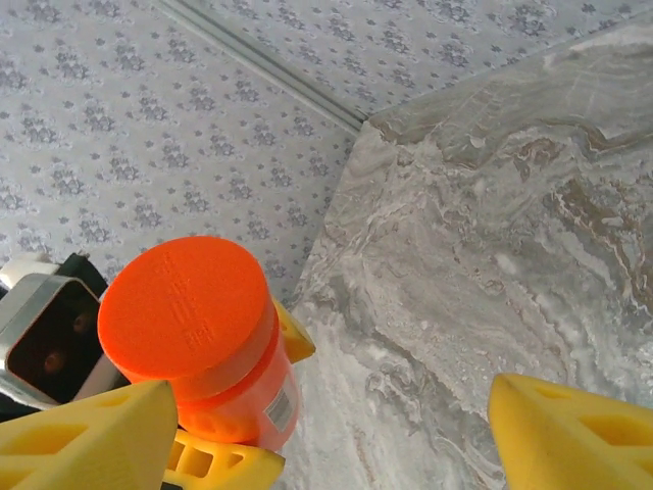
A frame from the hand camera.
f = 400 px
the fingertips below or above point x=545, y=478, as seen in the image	above
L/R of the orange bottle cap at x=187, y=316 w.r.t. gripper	left
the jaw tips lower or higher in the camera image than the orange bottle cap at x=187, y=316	lower
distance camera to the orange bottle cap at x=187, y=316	115 millimetres
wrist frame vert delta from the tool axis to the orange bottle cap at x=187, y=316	4 millimetres up
